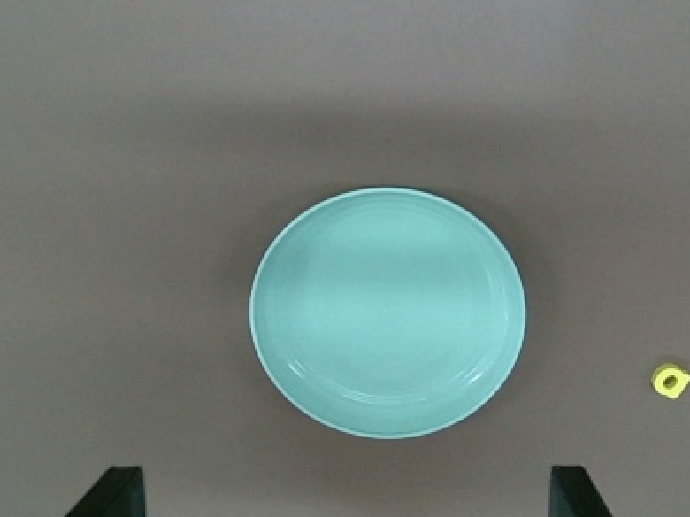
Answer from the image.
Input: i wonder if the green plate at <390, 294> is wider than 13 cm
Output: Yes.
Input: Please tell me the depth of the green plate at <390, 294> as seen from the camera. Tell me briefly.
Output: The green plate at <390, 294> appears at a camera distance of 0.512 m.
